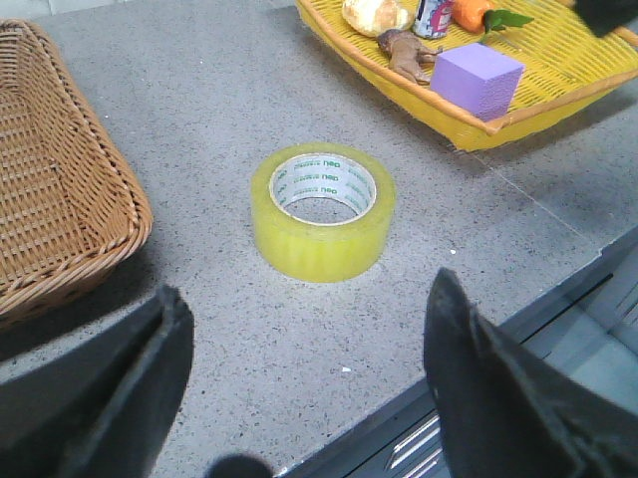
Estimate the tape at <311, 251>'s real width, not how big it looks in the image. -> 10.2 cm
